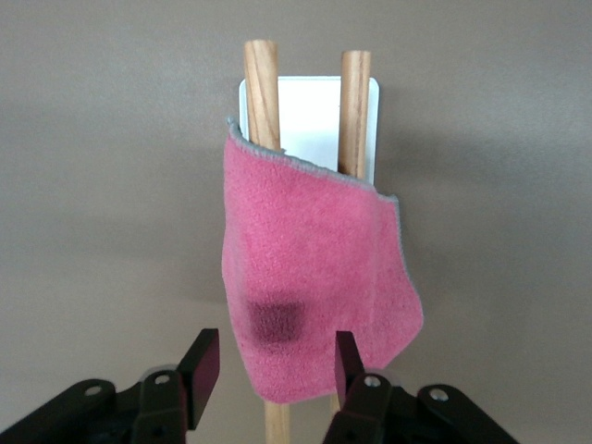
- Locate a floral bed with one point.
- not in this picture
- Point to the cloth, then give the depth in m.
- [314, 278], 0.18 metres
